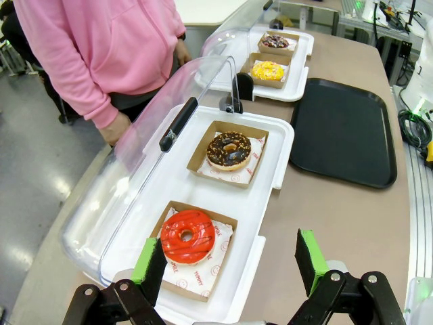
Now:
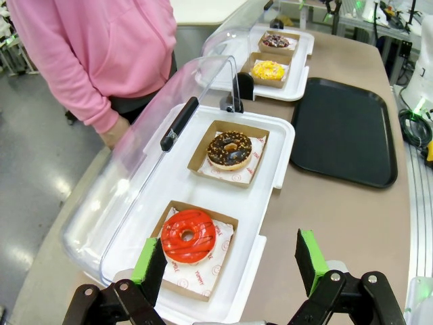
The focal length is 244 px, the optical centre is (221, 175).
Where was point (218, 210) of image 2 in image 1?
[217, 211]
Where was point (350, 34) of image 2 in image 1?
[350, 35]
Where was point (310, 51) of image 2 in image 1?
[309, 52]
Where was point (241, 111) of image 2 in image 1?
[241, 111]
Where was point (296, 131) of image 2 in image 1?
[295, 131]
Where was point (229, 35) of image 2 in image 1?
[229, 35]
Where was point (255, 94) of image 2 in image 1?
[254, 94]
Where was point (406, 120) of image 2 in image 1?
[406, 121]
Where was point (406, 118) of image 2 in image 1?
[406, 119]
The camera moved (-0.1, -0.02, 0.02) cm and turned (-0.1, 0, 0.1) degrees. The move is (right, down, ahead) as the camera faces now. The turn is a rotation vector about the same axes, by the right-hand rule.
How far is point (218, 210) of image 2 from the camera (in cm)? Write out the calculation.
Same point in image 1: (217, 211)
Lens distortion: small
Without the rotation = (217, 211) rotated by (0.1, 0, -0.1) degrees = (217, 211)
Shift in x = 217 - 218 = -1 px, too small to triangulate
Estimated depth: about 44.7 cm
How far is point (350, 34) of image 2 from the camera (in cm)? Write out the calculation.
Same point in image 1: (350, 35)
Lens distortion: too large to triangulate
Estimated depth: about 223.9 cm
